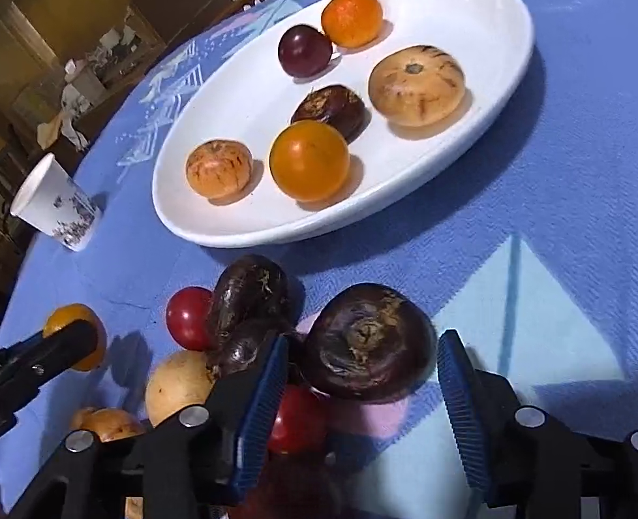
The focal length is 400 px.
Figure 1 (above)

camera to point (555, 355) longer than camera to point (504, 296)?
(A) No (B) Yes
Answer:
(A) No
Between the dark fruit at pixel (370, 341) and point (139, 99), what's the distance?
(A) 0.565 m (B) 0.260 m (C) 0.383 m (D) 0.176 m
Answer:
(A) 0.565 m
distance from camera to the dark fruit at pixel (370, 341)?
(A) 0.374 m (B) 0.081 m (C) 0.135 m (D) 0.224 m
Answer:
(C) 0.135 m
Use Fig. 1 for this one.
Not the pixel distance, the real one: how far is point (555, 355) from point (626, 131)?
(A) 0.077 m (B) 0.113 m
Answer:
(B) 0.113 m
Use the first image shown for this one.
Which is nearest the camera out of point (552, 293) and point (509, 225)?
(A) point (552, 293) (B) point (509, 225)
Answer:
(A) point (552, 293)
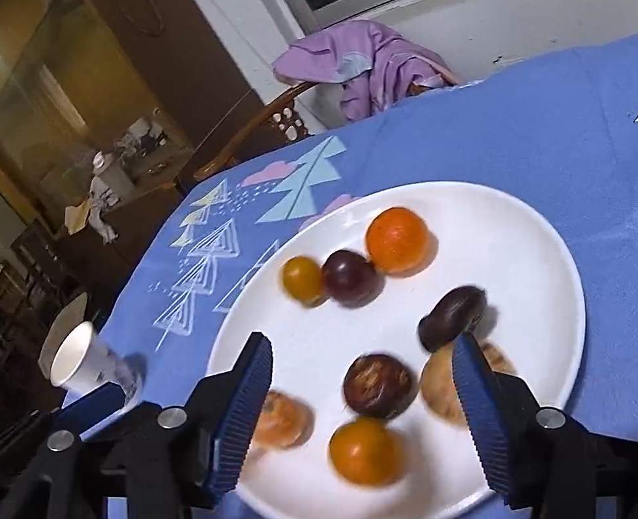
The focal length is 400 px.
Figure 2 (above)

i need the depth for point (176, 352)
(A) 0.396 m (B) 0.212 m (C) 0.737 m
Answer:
(A) 0.396 m
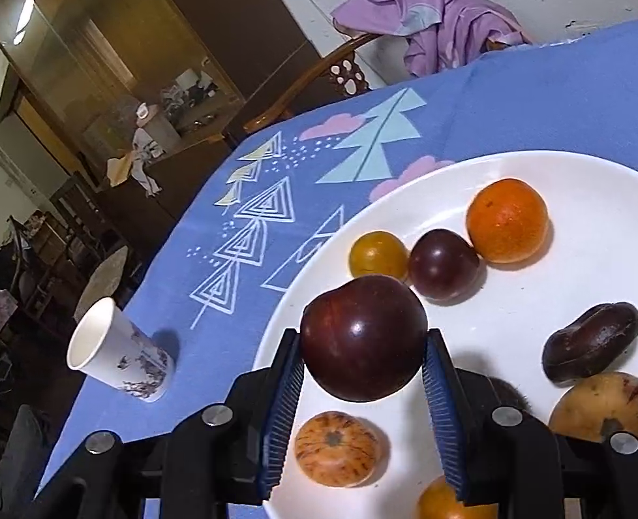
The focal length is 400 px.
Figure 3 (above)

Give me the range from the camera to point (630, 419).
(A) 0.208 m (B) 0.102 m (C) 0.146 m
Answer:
(B) 0.102 m
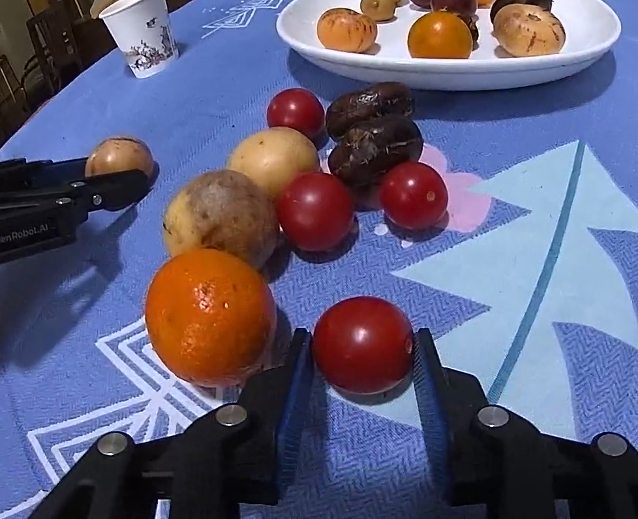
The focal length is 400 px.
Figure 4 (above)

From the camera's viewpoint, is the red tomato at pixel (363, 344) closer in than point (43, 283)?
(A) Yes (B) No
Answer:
(A) Yes
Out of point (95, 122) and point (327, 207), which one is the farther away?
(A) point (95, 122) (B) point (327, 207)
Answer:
(A) point (95, 122)
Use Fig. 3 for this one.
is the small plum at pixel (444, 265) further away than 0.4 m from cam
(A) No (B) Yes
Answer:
(A) No
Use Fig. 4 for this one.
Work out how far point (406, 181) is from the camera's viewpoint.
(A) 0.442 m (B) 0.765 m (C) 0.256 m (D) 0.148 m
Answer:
(D) 0.148 m
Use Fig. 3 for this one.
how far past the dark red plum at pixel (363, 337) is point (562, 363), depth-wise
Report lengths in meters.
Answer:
0.025 m
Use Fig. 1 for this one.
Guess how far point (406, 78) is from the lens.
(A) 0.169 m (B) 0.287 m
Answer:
(A) 0.169 m
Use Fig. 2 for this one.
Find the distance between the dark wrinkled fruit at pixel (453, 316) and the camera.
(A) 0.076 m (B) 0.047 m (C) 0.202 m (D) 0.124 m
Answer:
(C) 0.202 m
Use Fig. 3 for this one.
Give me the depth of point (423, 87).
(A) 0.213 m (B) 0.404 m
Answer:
(B) 0.404 m
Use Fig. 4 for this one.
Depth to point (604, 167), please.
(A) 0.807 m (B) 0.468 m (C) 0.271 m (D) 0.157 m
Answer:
(D) 0.157 m
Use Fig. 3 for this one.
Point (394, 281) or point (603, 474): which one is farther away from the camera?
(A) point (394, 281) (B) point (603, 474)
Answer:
(A) point (394, 281)
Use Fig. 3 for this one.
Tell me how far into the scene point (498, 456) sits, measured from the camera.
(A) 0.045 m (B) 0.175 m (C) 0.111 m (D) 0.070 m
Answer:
(D) 0.070 m
